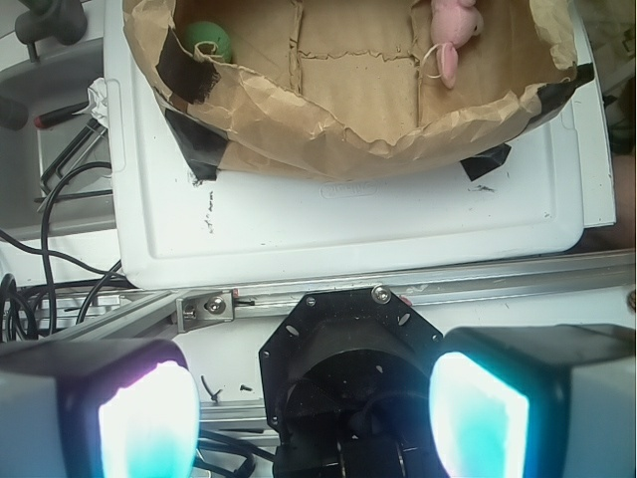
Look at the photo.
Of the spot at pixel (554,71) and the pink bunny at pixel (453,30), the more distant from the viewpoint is the pink bunny at pixel (453,30).
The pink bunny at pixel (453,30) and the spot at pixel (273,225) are 18.3 cm apart.
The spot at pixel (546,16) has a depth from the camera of 14.5 cm.
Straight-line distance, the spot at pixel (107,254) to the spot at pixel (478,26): 33.4 cm.
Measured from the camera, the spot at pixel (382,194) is 24.7 cm away.
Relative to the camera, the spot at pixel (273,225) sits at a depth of 25.0 cm.
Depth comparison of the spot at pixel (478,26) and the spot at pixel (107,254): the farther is the spot at pixel (107,254).
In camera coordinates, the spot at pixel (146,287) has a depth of 25.3 cm.
